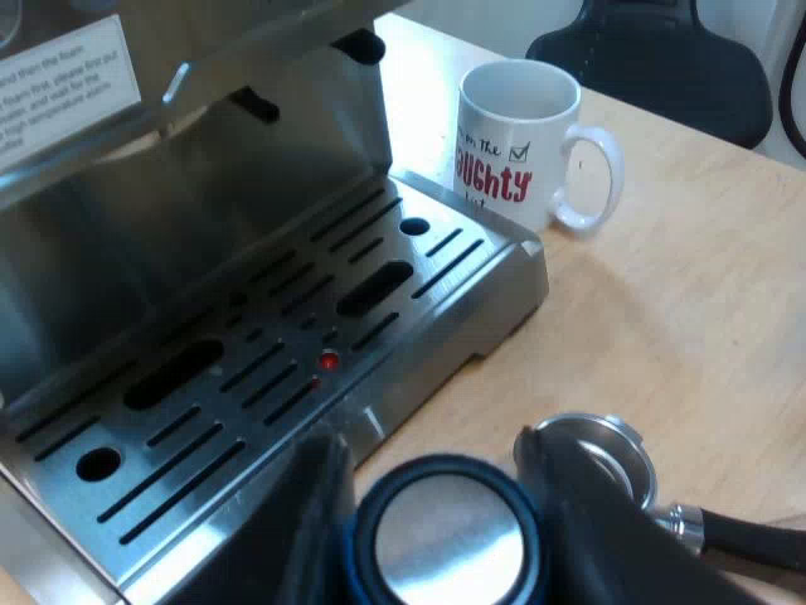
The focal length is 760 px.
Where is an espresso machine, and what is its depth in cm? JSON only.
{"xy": [252, 378], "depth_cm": 38.0}
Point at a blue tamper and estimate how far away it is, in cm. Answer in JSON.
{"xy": [448, 542], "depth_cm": 9.3}
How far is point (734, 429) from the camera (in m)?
0.435
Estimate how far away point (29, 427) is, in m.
0.356
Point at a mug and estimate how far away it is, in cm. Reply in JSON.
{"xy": [523, 145], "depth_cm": 49.2}
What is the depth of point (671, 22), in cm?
111.6
